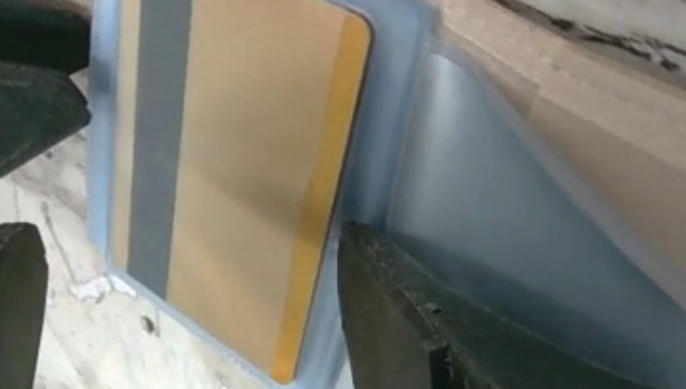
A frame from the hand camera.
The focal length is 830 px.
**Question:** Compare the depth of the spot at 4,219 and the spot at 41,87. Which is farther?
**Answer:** The spot at 4,219

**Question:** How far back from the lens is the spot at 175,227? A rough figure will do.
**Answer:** 7 in

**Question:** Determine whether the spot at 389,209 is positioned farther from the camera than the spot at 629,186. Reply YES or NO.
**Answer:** YES

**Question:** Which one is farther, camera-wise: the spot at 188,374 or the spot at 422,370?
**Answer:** The spot at 188,374

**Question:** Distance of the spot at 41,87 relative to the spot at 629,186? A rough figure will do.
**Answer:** 4 in

